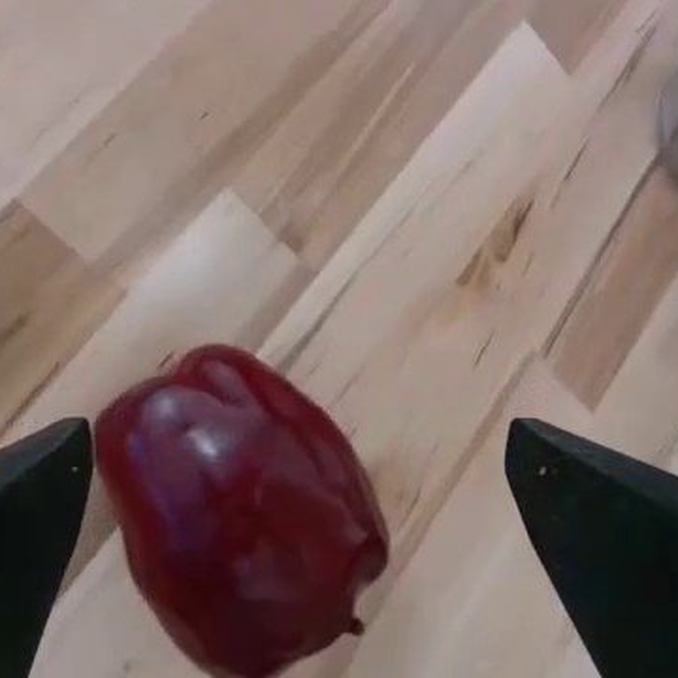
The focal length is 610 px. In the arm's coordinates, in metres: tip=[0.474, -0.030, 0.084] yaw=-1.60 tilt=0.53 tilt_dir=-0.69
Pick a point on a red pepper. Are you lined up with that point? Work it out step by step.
Red pepper: at (232, 471)
Going straight down, the gripper lands at: (235, 432)
Offset right in the image ≈ -0.002 m
Offset up in the image ≈ -0.009 m
Image right, in the arm's axes = (cos(yaw), sin(yaw)) = (cos(-1.60), sin(-1.60)) = (-0.029, -1.000)
Image up, in the arm's axes = (-sin(yaw), cos(yaw)) = (1.000, -0.029)
Move = offset right × image right + offset up × image up = -0.002 × (-0.029, -1.000) + (-0.009) × (1.000, -0.029) = (-0.009, 0.002) m
Goal = tip + move = (0.474, -0.030) + (-0.009, 0.002) = (0.465, -0.028) m
Distance to move = √((-0.009)² + 0.002²) = 0.009 m
Lined up (within 0.02 m)? 0.009 < 0.02, so yes
